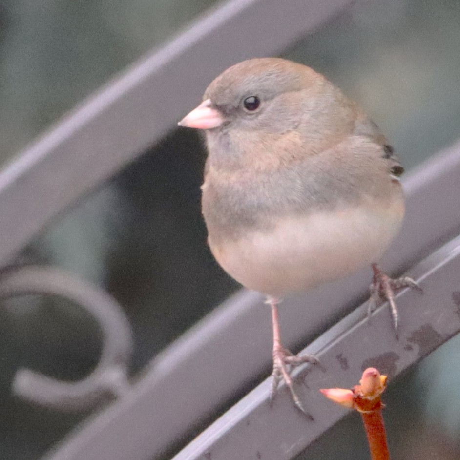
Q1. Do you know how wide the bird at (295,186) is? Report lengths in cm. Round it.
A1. 6

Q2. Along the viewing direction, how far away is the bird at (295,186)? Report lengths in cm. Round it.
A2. 31

